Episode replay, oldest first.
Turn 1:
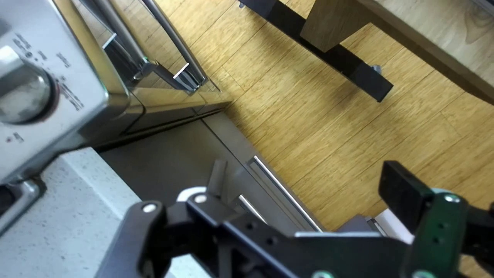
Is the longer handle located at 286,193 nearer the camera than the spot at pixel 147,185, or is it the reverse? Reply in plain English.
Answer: The spot at pixel 147,185.
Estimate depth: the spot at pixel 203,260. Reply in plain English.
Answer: Close to 0.11 m.
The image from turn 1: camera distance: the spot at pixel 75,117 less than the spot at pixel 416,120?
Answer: Yes.
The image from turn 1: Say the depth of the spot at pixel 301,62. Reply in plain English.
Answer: Roughly 1.10 m.
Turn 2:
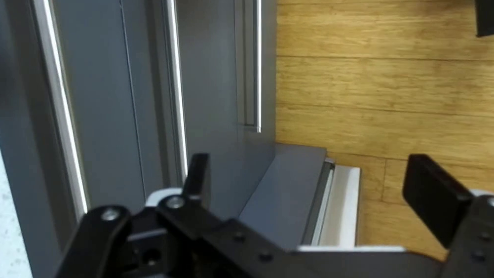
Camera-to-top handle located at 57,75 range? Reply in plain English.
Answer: About 0.23 m from the camera.
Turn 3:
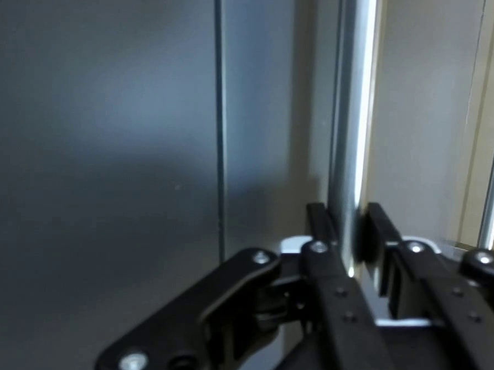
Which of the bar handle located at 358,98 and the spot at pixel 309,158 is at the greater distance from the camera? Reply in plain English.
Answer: The farther one is the spot at pixel 309,158.
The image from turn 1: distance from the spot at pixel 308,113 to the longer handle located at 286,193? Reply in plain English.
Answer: About 0.44 m.
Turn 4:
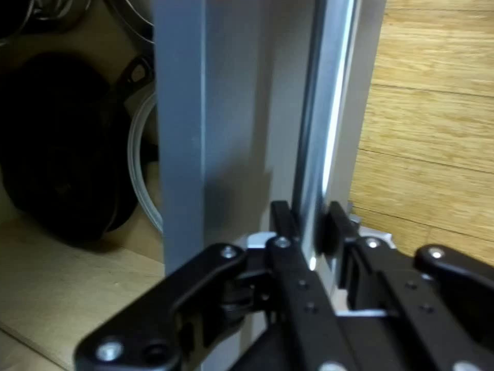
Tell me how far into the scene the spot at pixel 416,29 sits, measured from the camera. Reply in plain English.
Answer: Looks like 0.71 m.
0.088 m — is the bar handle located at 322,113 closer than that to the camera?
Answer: No.
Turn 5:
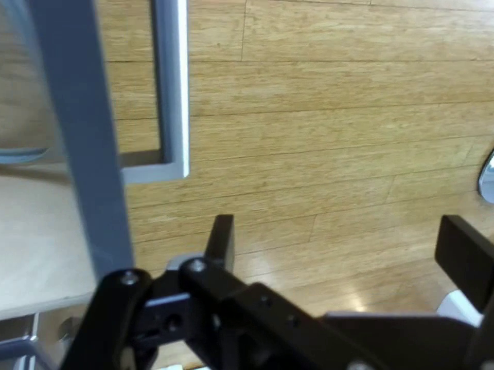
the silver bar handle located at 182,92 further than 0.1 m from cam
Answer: Yes.
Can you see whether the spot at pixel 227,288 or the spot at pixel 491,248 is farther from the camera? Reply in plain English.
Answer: That's the spot at pixel 491,248.
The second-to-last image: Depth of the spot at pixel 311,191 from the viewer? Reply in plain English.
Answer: 0.15 m or so.
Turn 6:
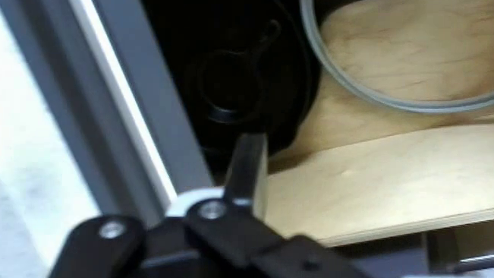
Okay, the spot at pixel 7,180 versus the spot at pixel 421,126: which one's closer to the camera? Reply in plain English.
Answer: That's the spot at pixel 7,180.
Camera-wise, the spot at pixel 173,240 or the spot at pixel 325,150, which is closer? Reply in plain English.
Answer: Going with the spot at pixel 173,240.
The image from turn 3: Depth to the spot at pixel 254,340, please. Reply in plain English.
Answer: 0.12 m.
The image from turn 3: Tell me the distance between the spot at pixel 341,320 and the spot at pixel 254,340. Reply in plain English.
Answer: Roughly 0.04 m.
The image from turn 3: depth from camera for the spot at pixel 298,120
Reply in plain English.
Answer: Looks like 0.17 m.
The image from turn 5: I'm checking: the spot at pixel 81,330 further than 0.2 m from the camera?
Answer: No.
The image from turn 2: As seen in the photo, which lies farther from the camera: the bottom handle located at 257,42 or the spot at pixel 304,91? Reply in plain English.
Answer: The spot at pixel 304,91, I'd say.
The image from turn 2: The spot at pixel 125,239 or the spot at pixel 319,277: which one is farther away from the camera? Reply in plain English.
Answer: The spot at pixel 125,239 is deeper.
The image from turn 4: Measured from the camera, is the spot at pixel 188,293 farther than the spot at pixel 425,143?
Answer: No.
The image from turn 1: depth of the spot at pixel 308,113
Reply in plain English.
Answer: Around 1.13 m.
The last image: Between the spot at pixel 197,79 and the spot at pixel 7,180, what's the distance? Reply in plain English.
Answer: Roughly 0.43 m in a straight line.
